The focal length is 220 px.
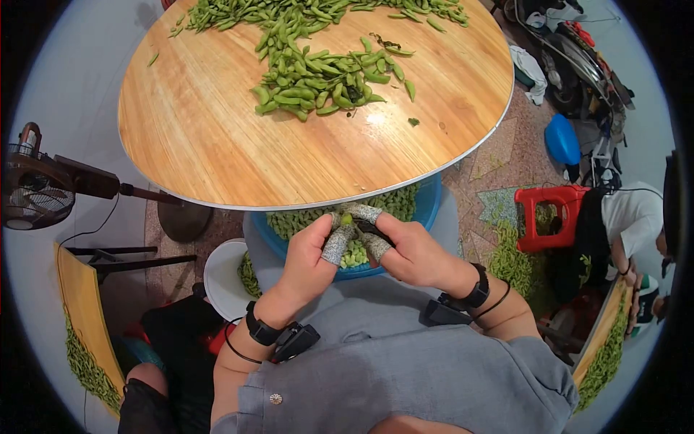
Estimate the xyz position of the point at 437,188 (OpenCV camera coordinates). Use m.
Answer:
(0.204, -0.041, 0.453)

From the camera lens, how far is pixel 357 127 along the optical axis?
0.306 m

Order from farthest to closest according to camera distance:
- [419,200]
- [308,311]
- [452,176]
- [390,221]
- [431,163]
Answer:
[452,176], [419,200], [308,311], [431,163], [390,221]

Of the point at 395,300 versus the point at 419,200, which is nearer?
the point at 395,300

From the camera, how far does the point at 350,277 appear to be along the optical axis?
0.422 metres

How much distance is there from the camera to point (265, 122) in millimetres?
303

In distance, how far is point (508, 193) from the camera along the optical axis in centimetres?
110.2

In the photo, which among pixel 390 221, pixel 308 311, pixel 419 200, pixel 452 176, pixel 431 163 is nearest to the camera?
pixel 390 221

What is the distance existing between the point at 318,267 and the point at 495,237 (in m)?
1.224

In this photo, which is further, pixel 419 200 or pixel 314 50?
pixel 419 200

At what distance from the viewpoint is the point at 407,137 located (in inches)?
12.07

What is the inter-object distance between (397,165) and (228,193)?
24.6 cm

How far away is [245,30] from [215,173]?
326 mm

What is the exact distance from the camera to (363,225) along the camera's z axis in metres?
0.258

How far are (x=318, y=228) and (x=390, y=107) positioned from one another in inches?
8.33

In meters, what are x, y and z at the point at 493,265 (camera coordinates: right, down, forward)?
(0.865, 0.331, 1.034)

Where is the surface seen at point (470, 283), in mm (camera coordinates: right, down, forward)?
(157, 93, 230)

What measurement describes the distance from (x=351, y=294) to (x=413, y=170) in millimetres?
230

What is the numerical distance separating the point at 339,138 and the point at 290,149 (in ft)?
0.230

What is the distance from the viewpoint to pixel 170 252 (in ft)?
3.309

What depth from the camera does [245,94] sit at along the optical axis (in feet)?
1.011

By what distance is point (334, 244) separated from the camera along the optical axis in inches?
9.90

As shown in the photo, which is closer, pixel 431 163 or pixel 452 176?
pixel 431 163
